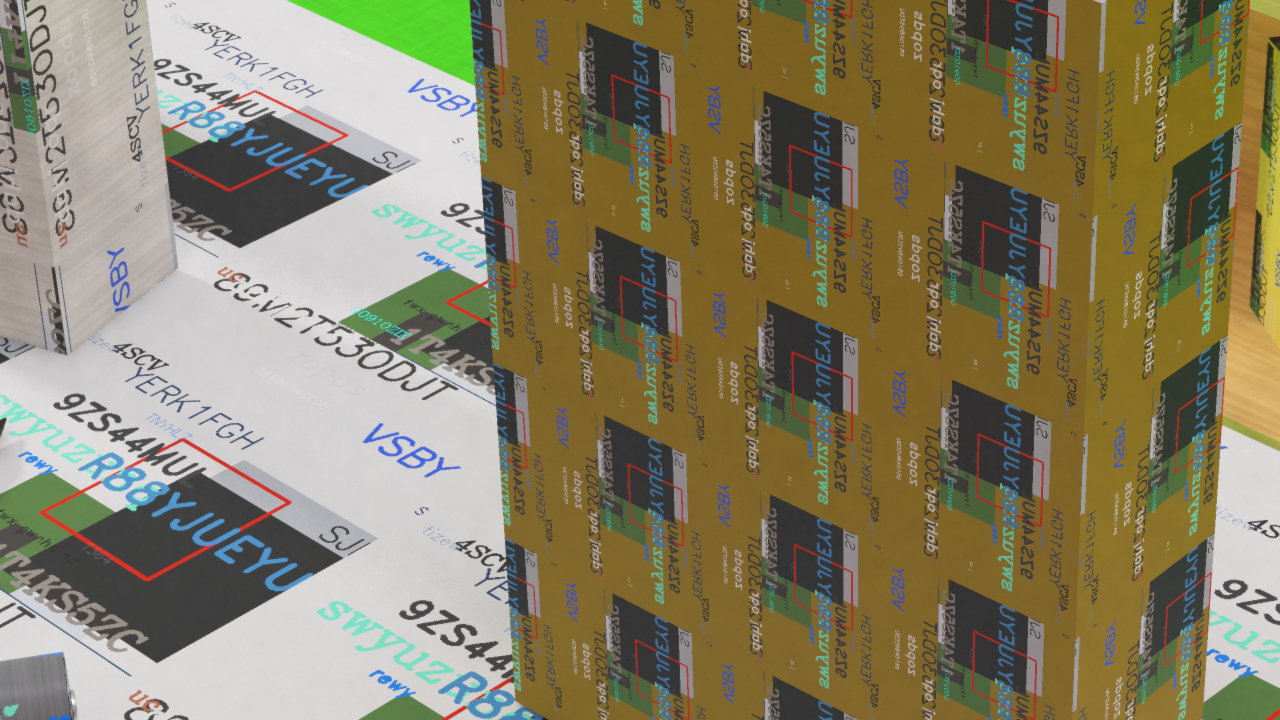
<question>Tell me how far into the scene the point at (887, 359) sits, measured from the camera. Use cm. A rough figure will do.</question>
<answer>~82 centimeters</answer>
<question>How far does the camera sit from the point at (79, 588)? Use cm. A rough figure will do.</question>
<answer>~104 centimeters</answer>
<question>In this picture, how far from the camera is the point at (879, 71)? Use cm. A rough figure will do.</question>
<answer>~78 centimeters</answer>
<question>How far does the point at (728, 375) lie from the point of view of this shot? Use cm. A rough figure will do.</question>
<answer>~86 centimeters</answer>
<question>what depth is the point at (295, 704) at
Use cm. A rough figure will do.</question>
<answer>~99 centimeters</answer>
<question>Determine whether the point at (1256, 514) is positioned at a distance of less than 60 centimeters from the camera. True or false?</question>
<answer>False</answer>
